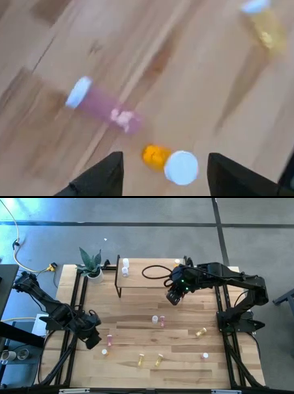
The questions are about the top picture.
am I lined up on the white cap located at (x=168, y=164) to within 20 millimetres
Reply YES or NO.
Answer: NO
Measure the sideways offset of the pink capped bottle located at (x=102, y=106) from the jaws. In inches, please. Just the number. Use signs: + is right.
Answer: -2.0
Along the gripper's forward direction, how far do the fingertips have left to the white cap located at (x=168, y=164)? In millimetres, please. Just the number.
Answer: 81
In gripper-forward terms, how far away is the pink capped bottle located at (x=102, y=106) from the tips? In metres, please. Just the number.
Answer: 0.131
